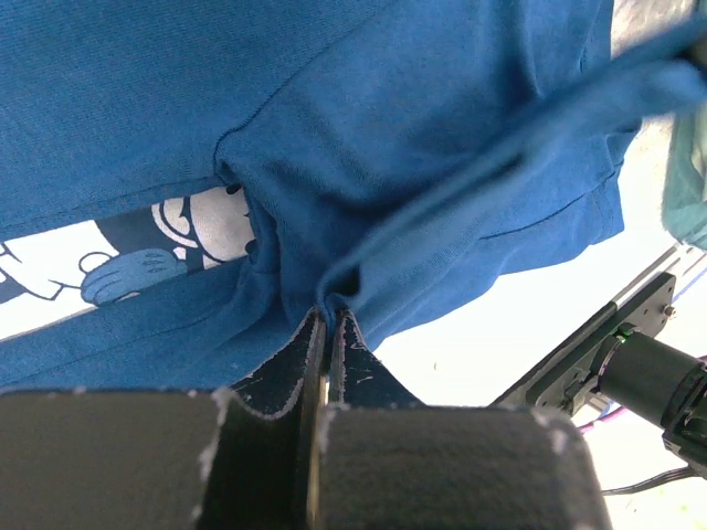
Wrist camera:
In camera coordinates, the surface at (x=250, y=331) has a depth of 15.6 cm.
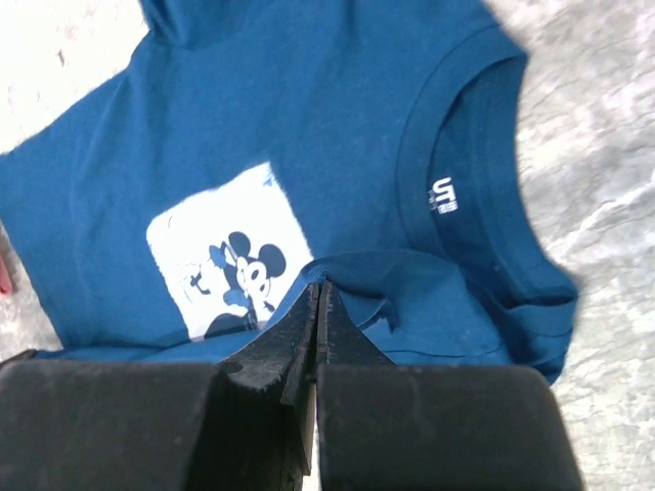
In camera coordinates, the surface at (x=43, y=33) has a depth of 38.9 cm.
